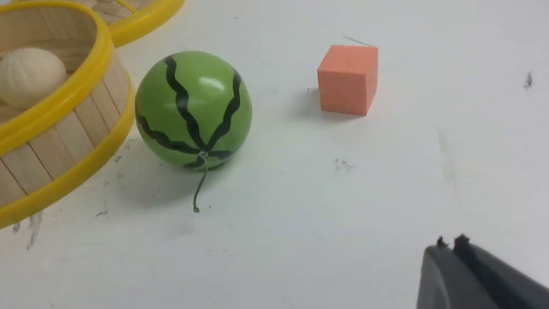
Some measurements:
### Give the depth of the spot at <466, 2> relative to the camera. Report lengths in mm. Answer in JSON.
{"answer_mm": 406}

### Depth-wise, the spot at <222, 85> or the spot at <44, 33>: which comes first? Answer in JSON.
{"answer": "spot at <222, 85>"}

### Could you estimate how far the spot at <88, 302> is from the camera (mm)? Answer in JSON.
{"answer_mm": 262}

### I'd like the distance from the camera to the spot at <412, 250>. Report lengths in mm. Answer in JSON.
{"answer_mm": 245}

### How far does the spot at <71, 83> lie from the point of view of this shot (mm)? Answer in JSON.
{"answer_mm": 313}

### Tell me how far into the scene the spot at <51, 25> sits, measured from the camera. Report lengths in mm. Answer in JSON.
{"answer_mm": 434}

